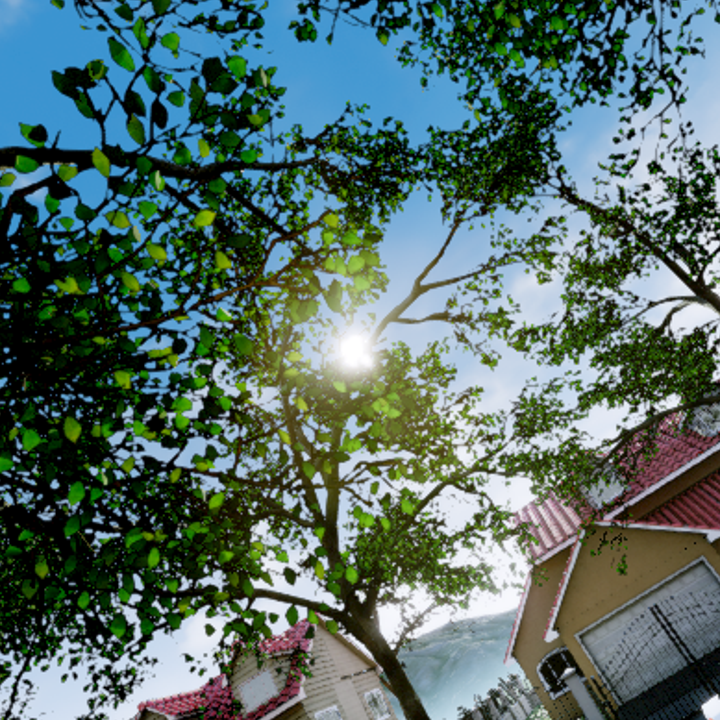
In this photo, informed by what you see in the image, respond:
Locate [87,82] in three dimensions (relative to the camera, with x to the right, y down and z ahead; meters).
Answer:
(-1.31, -1.33, 3.19)

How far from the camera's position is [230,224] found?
1243cm

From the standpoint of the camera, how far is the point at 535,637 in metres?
24.8

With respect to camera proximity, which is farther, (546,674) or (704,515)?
(546,674)

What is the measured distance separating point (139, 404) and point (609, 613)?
65.6ft

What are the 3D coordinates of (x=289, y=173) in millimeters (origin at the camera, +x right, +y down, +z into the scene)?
(-1273, -3495, 11904)

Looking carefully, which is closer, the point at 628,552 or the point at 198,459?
the point at 198,459

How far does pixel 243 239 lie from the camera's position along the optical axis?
3.55 metres

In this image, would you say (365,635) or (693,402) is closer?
(365,635)

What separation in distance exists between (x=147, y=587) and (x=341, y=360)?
901cm

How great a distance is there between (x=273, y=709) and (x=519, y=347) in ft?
56.8

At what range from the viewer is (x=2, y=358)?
364 centimetres

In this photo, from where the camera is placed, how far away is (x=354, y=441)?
4675mm

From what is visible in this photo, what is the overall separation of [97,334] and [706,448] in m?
26.8

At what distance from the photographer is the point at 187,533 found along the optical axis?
427 cm

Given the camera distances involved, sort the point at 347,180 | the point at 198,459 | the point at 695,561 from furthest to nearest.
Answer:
1. the point at 695,561
2. the point at 347,180
3. the point at 198,459

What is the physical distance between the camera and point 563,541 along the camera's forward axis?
25390 mm

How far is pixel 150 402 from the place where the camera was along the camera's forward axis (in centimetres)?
373

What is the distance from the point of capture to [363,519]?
4907 millimetres

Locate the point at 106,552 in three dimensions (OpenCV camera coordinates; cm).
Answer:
(-177, 138, 425)

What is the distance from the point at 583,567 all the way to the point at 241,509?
12.1 meters

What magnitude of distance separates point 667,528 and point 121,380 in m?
20.4

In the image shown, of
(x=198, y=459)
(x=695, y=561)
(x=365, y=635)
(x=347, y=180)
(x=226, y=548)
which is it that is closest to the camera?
(x=198, y=459)
